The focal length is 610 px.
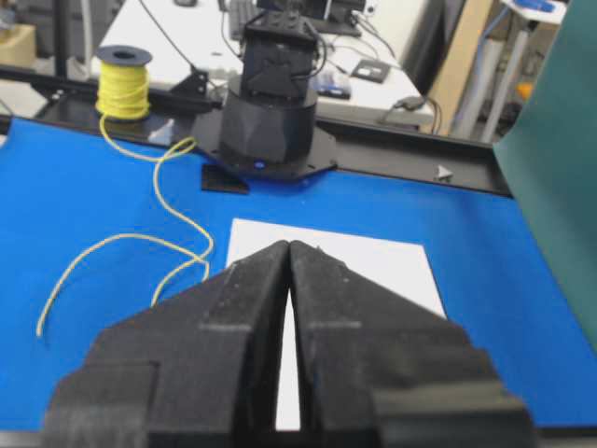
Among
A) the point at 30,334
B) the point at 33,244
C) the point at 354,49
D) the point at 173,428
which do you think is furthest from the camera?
the point at 354,49

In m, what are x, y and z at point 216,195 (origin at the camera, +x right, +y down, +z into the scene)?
(-0.093, -0.045, 0.725)

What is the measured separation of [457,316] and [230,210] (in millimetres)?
278

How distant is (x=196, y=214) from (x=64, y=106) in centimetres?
32.9

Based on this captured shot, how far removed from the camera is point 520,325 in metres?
0.612

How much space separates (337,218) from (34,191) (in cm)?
34.4

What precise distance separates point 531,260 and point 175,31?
35.90 inches

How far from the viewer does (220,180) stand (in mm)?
749

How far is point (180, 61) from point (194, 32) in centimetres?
21.2

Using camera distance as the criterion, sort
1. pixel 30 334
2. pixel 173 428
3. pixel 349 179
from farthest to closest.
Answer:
1. pixel 349 179
2. pixel 30 334
3. pixel 173 428

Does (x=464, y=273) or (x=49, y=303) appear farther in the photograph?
(x=464, y=273)

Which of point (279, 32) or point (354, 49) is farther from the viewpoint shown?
point (354, 49)

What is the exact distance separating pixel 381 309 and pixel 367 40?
1.539m

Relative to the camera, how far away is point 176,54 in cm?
117.3

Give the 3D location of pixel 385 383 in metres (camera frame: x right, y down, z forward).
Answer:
(0.011, 0.018, 0.074)

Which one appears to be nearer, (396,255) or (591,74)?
(591,74)

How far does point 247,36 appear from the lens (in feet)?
2.156

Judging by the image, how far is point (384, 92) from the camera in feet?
3.930

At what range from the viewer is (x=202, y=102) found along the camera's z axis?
92.8 centimetres

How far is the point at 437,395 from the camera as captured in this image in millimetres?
72

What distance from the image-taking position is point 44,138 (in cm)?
77.7

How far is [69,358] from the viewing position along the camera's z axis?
1.563 ft

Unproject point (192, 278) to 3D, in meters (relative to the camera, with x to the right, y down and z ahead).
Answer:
(-0.098, 0.044, 0.581)
